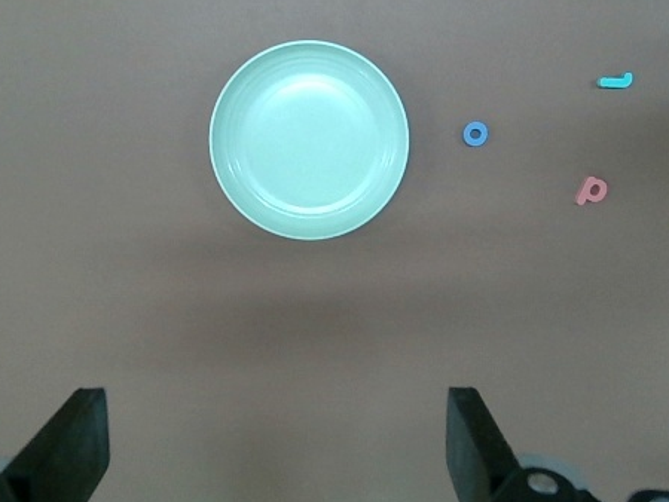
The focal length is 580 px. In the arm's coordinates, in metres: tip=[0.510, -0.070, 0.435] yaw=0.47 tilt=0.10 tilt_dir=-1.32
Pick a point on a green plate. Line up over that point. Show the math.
Green plate: at (308, 138)
Where the gripper would land: (314, 166)
Error right in the picture ≈ -0.006 m
Error up in the picture ≈ 0.029 m
Picture right, in the arm's axes = (cos(yaw), sin(yaw)) = (cos(0.47), sin(0.47)) = (0.892, 0.453)
Picture up, in the arm's axes = (-sin(yaw), cos(yaw)) = (-0.453, 0.892)
Move = error right · picture right + error up · picture up = -0.006 · (0.892, 0.453) + 0.029 · (-0.453, 0.892) = (-0.018, 0.023) m
New position = tip + move = (0.510, -0.070) + (-0.018, 0.023) = (0.492, -0.047) m
Length of the move = √((-0.018)² + 0.023²) = 0.029 m
Lined up before moving (within 0.02 m)? 0.029 ≥ 0.02, so no
